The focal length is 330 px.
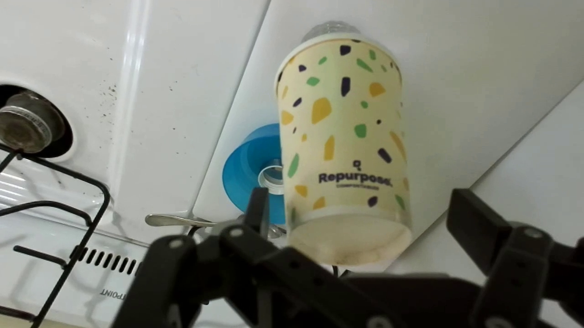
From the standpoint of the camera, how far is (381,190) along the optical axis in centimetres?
15.3

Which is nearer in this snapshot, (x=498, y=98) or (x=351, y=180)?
(x=351, y=180)

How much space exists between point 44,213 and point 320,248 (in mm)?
467

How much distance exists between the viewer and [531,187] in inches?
13.69

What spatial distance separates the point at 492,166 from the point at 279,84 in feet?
1.029

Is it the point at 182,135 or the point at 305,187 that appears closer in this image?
the point at 305,187

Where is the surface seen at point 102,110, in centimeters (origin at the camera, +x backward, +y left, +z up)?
(-39.4, 22.6, 6.5)

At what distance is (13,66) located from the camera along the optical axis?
36.4cm

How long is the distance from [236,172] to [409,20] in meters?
0.232

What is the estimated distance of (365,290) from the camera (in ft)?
0.290

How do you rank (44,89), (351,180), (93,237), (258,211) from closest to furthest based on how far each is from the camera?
(258,211) < (351,180) < (44,89) < (93,237)

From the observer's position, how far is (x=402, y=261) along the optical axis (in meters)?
0.510

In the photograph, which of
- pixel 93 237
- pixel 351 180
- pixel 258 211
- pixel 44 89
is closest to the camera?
pixel 258 211

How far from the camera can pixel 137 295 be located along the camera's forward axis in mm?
85

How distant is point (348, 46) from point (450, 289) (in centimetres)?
14.8

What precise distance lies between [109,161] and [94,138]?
3.5 centimetres

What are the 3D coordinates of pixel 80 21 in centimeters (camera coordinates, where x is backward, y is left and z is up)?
(-33.3, 21.3, 14.3)

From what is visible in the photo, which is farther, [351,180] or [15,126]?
[15,126]

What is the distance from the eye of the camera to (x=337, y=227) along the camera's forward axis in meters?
0.156

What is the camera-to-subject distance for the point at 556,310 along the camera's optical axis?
28.4cm

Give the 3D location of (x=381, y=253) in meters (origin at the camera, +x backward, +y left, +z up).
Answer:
(-0.176, -0.045, -0.046)

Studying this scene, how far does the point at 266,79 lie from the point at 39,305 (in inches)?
15.54

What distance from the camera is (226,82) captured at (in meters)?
0.354
